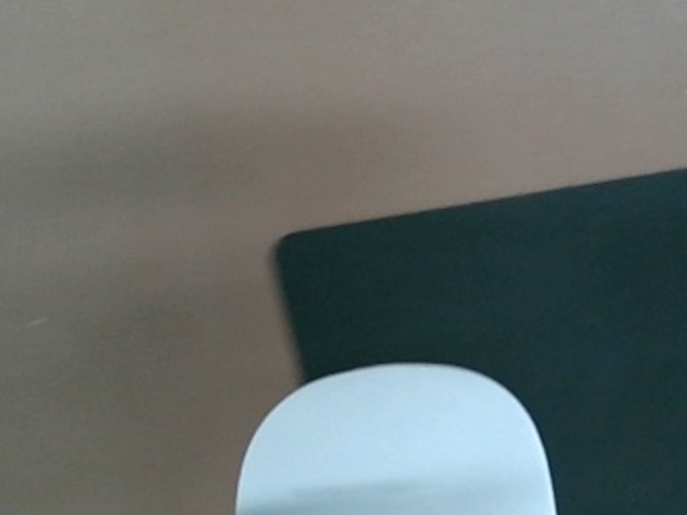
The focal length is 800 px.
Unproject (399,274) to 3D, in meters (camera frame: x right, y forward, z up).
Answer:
(0.023, 0.316, -0.007)

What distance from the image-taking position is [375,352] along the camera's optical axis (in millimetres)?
327

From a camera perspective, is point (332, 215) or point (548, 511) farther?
point (332, 215)

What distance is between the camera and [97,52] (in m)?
0.300

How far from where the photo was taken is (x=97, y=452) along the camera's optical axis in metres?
0.348

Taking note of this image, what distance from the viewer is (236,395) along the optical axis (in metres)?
0.337

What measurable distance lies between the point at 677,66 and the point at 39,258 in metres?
0.255

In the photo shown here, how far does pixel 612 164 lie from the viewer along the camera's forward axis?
0.978 feet

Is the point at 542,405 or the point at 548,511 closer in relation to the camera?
the point at 548,511

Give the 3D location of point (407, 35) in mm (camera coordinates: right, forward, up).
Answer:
(24, 290, 81)

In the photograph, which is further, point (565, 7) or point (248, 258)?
point (248, 258)

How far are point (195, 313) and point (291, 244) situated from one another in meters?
0.049

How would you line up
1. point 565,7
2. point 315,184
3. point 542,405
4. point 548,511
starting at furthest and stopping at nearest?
point 542,405
point 315,184
point 565,7
point 548,511

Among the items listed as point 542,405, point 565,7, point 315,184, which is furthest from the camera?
point 542,405

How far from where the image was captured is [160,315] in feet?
1.077

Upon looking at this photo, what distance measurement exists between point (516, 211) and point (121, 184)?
151 mm

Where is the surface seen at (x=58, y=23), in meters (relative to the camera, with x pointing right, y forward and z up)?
(-0.100, 0.298, 0.083)

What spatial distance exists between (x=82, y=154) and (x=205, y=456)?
5.25 inches

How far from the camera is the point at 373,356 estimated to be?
0.327 m

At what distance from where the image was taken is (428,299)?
31.8cm

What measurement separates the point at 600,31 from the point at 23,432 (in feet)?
0.924

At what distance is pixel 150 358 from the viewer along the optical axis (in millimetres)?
334

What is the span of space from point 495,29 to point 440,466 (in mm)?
190
